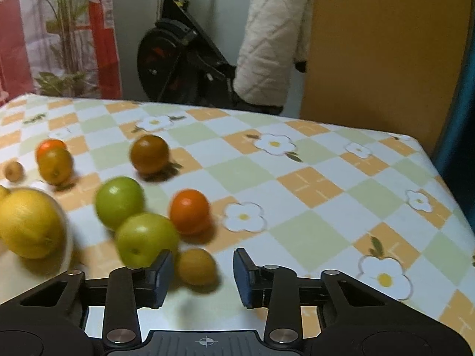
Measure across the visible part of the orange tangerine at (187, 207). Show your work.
True span ≈ 3.9 cm
Edges: (177, 192), (203, 231)
Apparent span = √((203 − 177)² + (231 − 192)²) = 47 px
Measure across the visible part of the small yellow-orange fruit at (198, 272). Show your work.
True span ≈ 2.9 cm
Edges: (198, 248), (198, 288)
Apparent span = 288 − 248 = 40 px
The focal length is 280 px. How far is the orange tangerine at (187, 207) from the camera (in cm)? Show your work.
Depth = focal length × true span ÷ apparent span = 280 × 3.9 ÷ 47 = 23.2 cm
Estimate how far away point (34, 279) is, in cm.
18.9
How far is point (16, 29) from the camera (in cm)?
69.1
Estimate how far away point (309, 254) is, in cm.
21.5
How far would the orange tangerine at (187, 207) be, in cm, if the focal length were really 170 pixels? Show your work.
Depth = focal length × true span ÷ apparent span = 170 × 3.9 ÷ 47 = 14.1 cm
